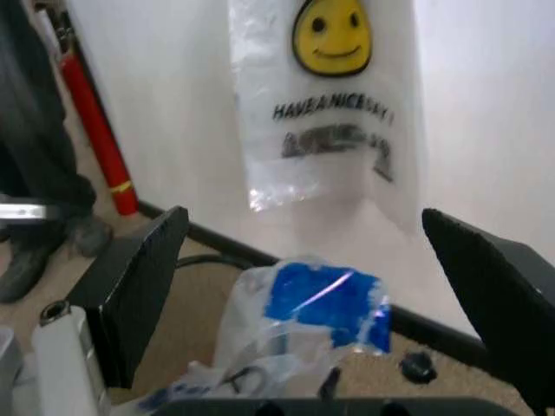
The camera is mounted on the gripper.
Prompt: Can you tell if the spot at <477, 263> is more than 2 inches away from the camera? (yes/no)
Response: Yes

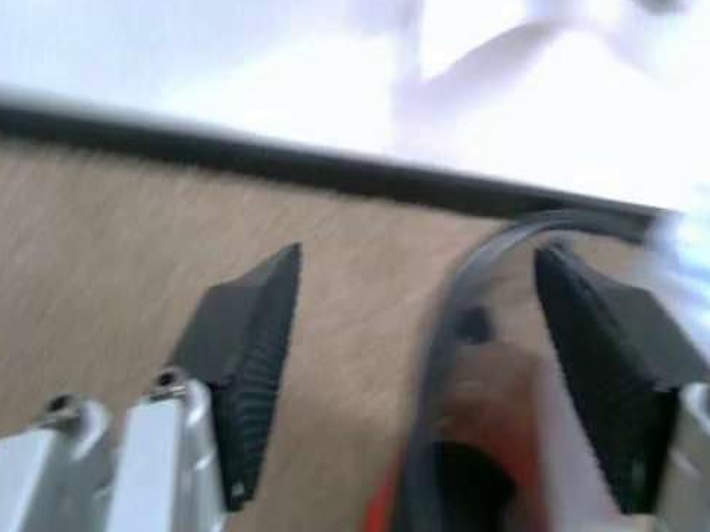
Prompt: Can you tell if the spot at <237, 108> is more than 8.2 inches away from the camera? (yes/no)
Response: Yes

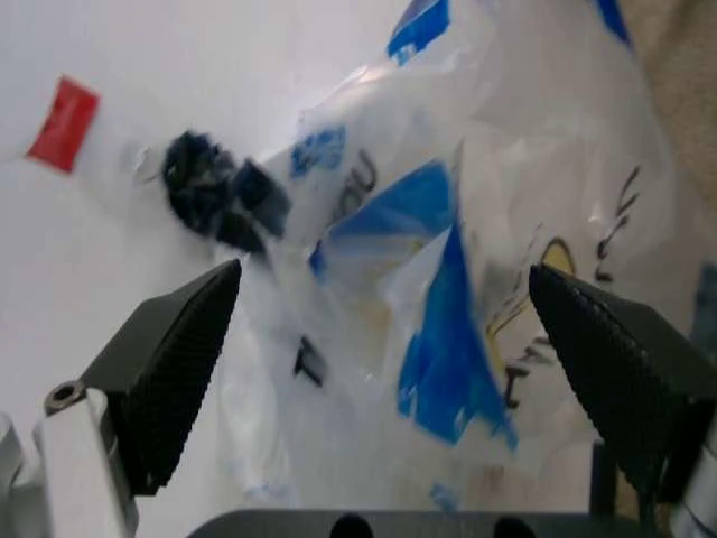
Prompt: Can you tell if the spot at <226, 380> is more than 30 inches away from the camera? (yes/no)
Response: No

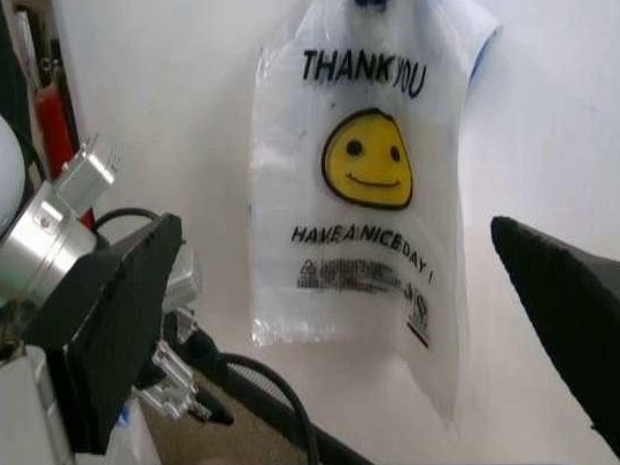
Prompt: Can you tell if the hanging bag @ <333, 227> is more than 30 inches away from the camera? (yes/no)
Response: No

